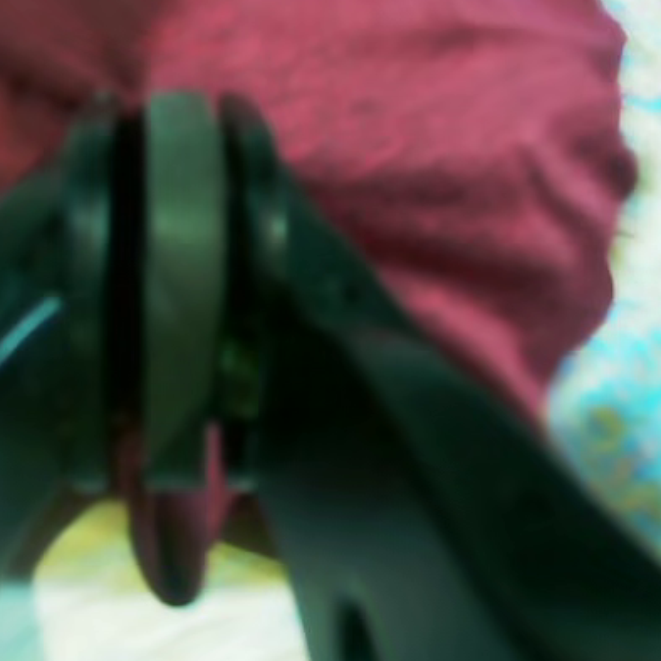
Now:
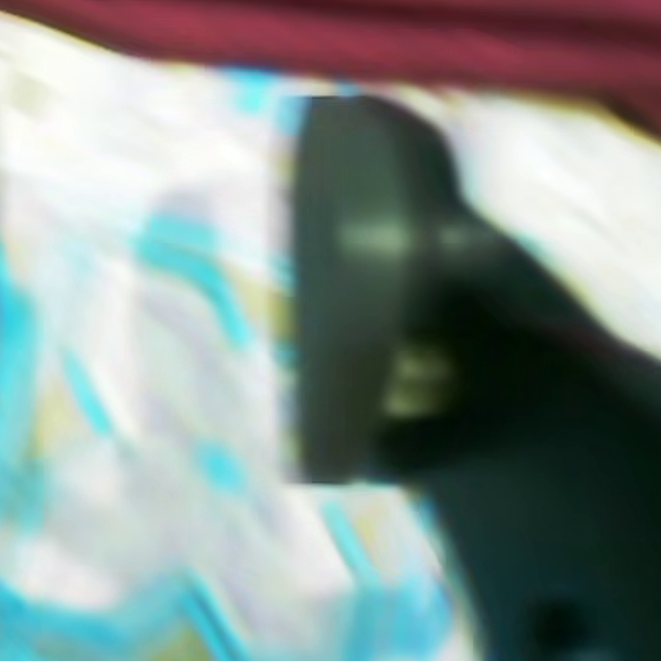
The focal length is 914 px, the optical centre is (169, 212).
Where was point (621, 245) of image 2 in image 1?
[124, 650]
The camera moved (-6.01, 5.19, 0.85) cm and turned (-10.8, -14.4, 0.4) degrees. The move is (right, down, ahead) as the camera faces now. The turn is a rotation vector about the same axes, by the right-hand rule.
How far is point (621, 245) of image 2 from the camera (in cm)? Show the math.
Match in image 1: (124, 650)
Lens distortion: small
Corrected for the turn = (124, 650) rotated by (10.8, 14.4, -0.4) degrees = (354, 459)
Shift in x = 354 - 621 = -267 px
Pixels from centre = 354 - 169 = 185 px
Depth = (focal length * move right - pixels from centre * move ahead) / shift = (914 * (-6.01) - 185 * 0.85) / (-267) = (-5493.14 - 157.25) / (-267) = -5650.39 / (-267) = 21.2 cm
